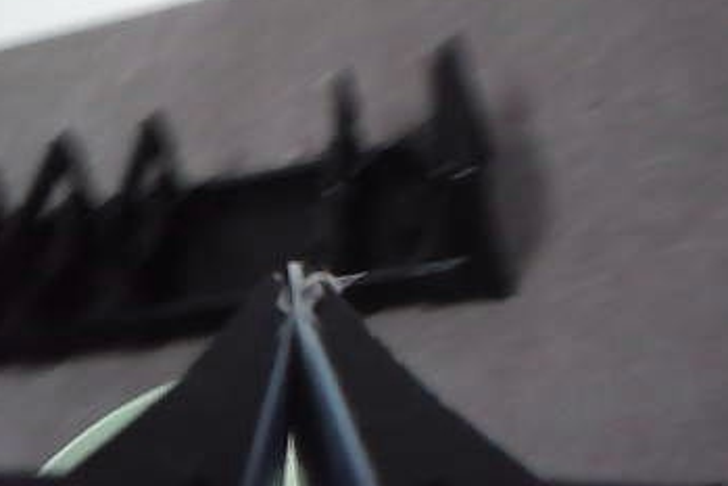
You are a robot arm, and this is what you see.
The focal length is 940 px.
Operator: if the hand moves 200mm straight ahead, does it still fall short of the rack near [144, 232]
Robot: yes
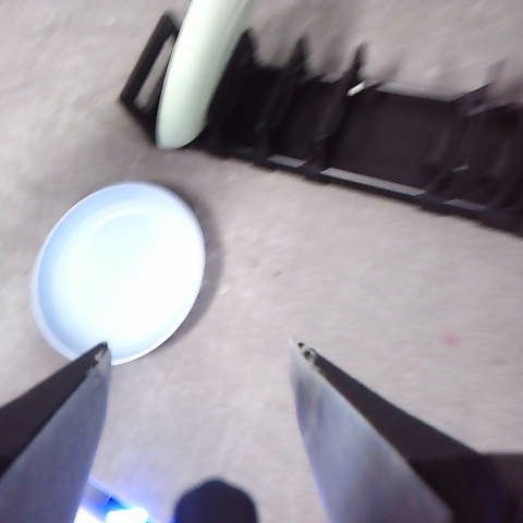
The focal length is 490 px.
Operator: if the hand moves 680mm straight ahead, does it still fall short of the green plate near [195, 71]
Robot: no
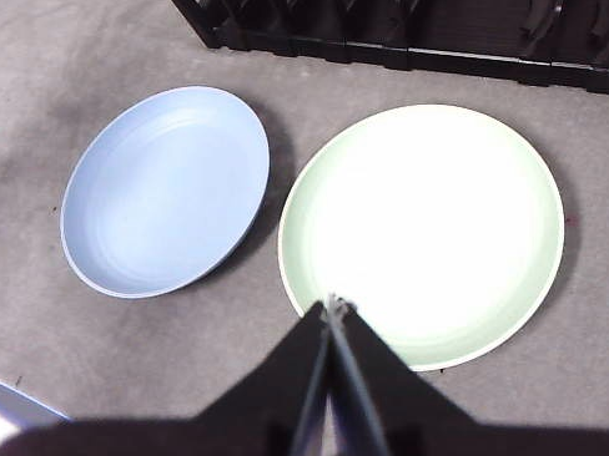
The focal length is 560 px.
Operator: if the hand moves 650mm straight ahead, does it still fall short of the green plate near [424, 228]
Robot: no
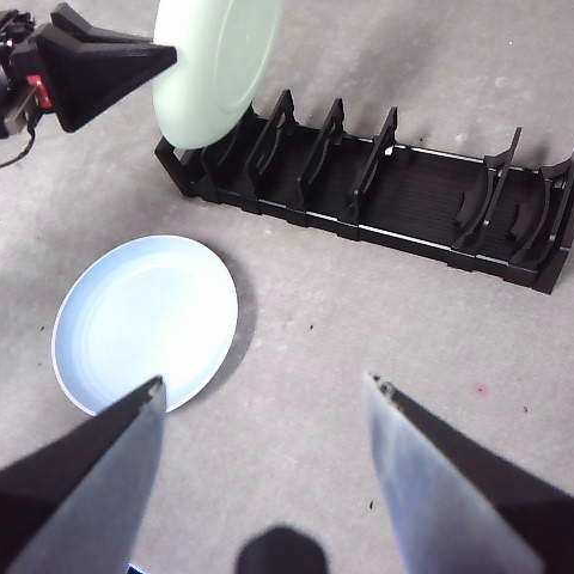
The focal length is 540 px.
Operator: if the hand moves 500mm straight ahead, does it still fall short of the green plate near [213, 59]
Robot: no
